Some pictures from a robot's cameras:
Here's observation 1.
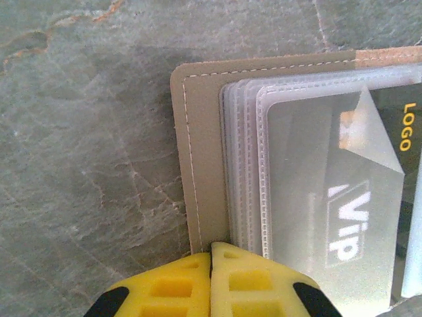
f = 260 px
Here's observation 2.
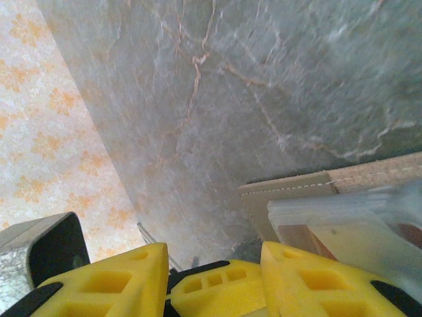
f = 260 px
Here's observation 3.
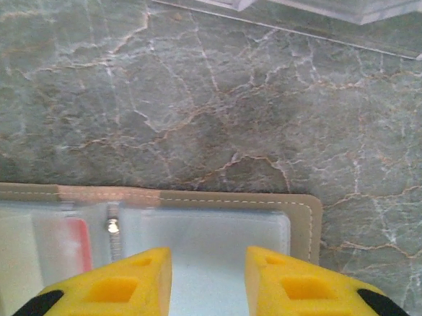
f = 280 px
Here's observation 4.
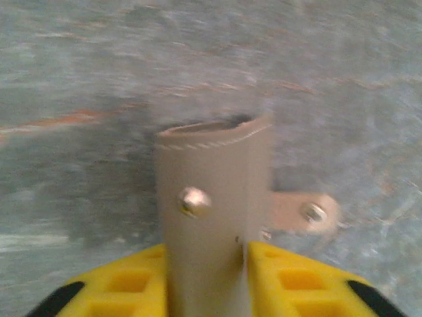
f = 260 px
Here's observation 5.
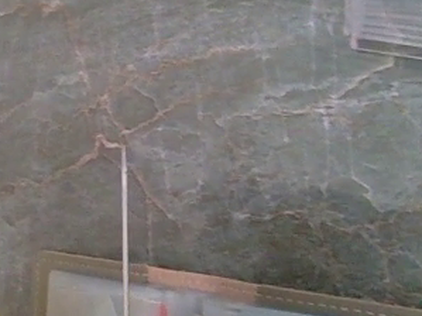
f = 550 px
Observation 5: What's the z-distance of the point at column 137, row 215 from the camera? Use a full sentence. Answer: Measured from the camera, the point at column 137, row 215 is 193 mm away.
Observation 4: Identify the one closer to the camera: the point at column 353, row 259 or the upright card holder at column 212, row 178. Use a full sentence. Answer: Of the upright card holder at column 212, row 178 and the point at column 353, row 259, the one nearer the lens is the upright card holder at column 212, row 178.
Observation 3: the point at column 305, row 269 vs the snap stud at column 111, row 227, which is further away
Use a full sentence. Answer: Comparing how far the point at column 305, row 269 and the snap stud at column 111, row 227 are from the camera, the farther is the snap stud at column 111, row 227.
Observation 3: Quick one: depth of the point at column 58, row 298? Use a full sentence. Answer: The z-distance from the camera to the point at column 58, row 298 is 62 mm.
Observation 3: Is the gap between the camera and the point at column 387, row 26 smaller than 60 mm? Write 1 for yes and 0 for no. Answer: 0
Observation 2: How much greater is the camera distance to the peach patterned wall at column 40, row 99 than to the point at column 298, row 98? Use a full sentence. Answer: Relative to the camera, the peach patterned wall at column 40, row 99 is deeper than the point at column 298, row 98 by 436 mm.
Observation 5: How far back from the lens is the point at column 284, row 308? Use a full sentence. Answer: The z-distance from the camera to the point at column 284, row 308 is 159 mm.
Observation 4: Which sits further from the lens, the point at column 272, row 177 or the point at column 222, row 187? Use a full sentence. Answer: Of the pair the point at column 222, row 187 and the point at column 272, row 177, the one farther out is the point at column 272, row 177.
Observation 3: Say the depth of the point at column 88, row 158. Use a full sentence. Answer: By my estimate, the point at column 88, row 158 is 112 mm from the camera.
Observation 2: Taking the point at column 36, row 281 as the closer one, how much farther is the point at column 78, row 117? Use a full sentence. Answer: The depth gap between the point at column 36, row 281 and the farther point at column 78, row 117 is 471 mm.
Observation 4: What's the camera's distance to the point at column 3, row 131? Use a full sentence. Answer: The point at column 3, row 131 lies at roughly 97 mm from the camera.
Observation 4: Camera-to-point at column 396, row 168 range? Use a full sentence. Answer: In camera coordinates, the point at column 396, row 168 has a depth of 180 mm.
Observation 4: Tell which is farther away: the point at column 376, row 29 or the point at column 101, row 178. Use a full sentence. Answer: Comparing the point at column 101, row 178 and the point at column 376, row 29, the more distant object is the point at column 376, row 29.
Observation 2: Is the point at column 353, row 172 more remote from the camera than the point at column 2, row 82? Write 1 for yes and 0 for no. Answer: 0
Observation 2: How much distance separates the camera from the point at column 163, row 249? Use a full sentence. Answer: The z-distance from the camera to the point at column 163, row 249 is 87 mm.
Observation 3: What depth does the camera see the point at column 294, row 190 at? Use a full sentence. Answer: The camera is separated from the point at column 294, row 190 by 104 mm.
